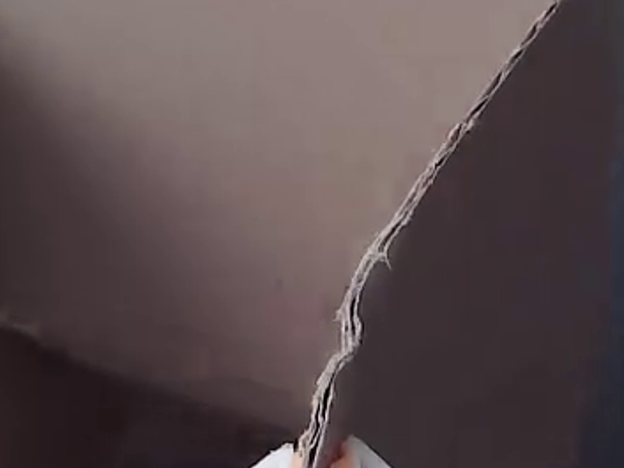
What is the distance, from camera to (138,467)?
34.1 centimetres

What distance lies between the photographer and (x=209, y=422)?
33.1 centimetres

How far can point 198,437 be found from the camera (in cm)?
33.7

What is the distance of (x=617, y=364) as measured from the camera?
30.9cm

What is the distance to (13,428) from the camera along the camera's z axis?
0.315 m
